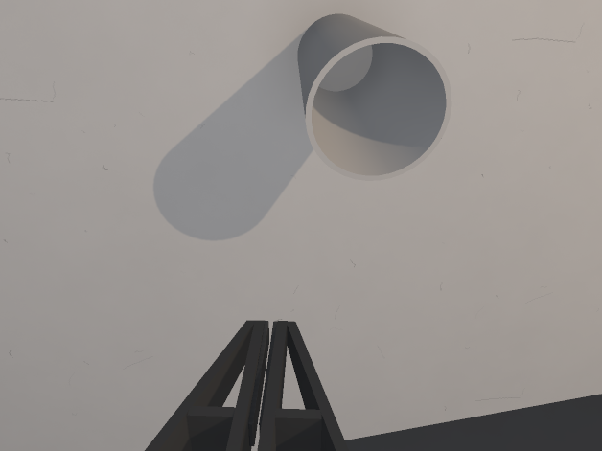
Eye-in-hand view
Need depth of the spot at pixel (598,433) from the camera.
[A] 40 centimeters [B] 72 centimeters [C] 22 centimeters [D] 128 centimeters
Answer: B
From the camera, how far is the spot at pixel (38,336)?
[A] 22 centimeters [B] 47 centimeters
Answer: B
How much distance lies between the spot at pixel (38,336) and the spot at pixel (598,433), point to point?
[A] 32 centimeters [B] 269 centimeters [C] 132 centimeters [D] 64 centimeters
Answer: D
